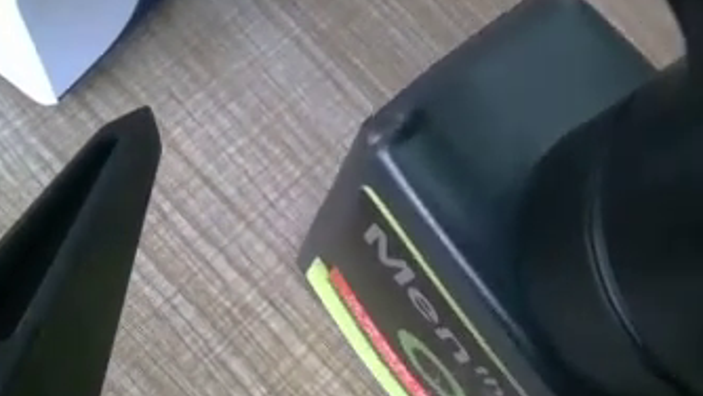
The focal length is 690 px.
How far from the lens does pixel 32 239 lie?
3.44 inches

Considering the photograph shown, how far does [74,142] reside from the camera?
158 millimetres

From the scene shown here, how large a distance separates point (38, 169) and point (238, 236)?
0.155 ft

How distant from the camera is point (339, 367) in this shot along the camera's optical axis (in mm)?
158

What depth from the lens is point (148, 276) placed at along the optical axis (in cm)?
15.5

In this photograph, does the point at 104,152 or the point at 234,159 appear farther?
the point at 234,159

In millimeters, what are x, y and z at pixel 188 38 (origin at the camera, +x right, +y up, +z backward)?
(-40, 39, -168)

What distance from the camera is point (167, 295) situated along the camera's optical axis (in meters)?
0.155

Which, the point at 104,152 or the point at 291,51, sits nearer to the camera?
the point at 104,152

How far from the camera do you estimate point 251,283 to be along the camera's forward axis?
0.159 metres

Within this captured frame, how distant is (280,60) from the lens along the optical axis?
6.74 inches

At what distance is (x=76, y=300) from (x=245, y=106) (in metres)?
0.088

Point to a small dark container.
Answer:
(478,270)

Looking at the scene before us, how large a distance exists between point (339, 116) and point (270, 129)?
0.69 inches

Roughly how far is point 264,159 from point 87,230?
0.078 meters

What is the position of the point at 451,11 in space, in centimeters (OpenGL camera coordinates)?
(2.7, 5.1, -18.3)

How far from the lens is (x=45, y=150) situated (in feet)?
0.514
